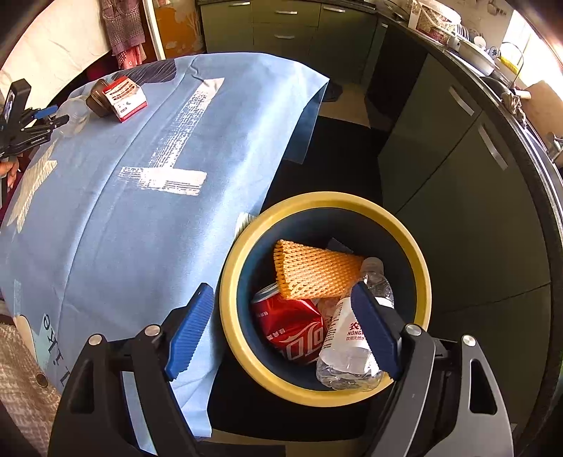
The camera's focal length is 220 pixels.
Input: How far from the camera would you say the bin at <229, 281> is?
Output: About 195 mm
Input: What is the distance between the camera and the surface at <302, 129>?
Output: About 465 mm
